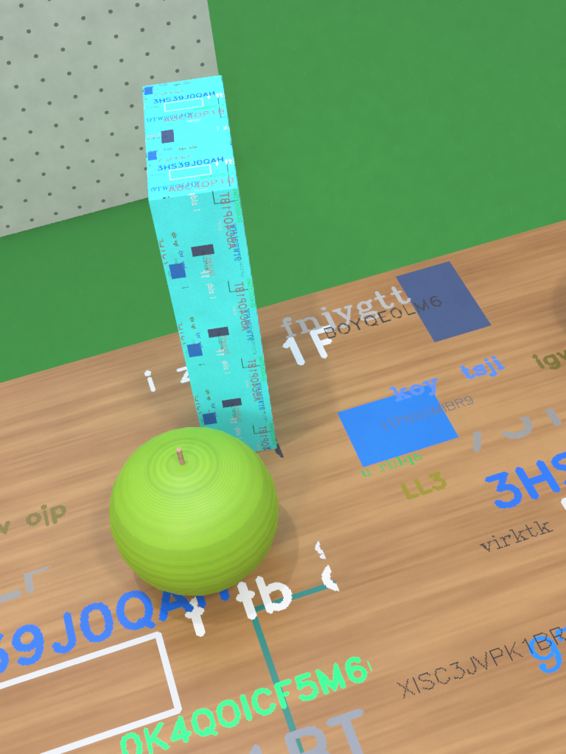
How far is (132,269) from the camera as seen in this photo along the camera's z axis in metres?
1.923

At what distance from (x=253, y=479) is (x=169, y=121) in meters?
0.170

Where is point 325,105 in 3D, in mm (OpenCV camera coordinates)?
(86, -549, 2207)

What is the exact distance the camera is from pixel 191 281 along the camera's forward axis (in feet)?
1.650

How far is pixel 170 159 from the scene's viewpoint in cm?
48.4

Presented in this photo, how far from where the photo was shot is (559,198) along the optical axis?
76.73 inches

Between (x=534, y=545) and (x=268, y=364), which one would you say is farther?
(x=268, y=364)

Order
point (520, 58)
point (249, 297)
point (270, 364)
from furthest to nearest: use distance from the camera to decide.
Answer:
1. point (520, 58)
2. point (270, 364)
3. point (249, 297)

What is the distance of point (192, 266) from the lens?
19.53 inches

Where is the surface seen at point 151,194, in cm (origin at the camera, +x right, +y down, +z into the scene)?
(-5.6, -7.8, 46.8)

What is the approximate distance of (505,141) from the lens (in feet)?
6.804

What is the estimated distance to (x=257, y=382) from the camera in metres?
0.558

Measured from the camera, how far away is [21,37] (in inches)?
69.19

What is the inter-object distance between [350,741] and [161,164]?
0.269 m

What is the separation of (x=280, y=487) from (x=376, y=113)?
1.706 meters

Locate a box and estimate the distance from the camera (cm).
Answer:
[207,255], 49.3 cm

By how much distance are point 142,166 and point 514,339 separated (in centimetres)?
146.3

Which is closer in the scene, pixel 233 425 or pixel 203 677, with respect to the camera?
pixel 203 677
